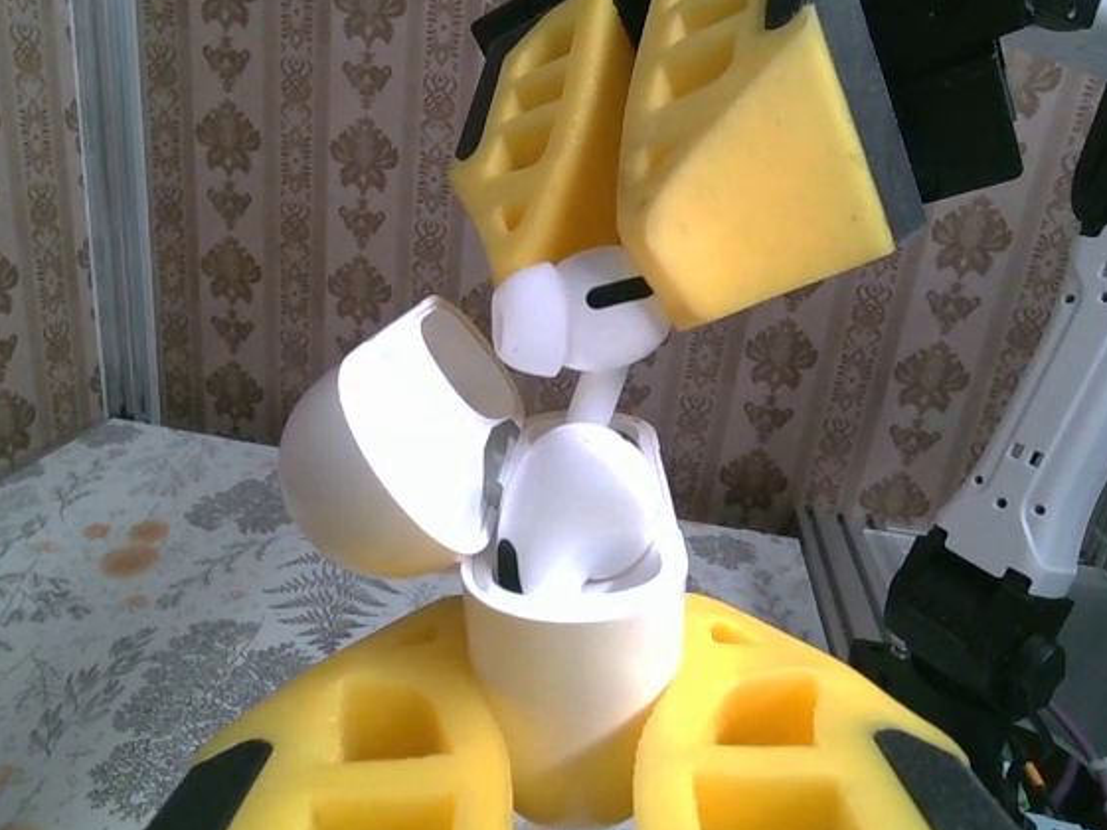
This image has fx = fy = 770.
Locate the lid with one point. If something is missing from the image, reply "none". (382, 473)
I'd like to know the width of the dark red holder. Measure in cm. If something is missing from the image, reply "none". none
